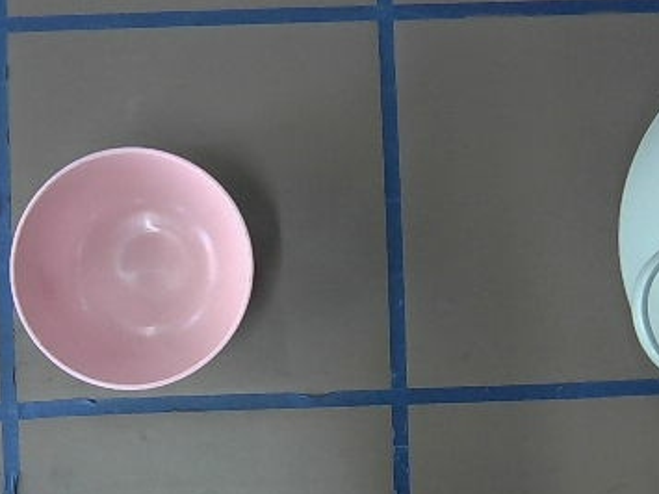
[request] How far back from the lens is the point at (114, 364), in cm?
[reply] 48.8 cm, roughly.
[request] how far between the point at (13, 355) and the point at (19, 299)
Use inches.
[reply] Roughly 2.8 in in a straight line.
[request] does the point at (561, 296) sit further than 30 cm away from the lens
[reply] yes
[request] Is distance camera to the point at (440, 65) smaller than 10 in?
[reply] no
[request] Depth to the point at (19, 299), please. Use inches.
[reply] Maybe 18.5 in.
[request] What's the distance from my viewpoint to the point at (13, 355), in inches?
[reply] It's 20.7 in away.
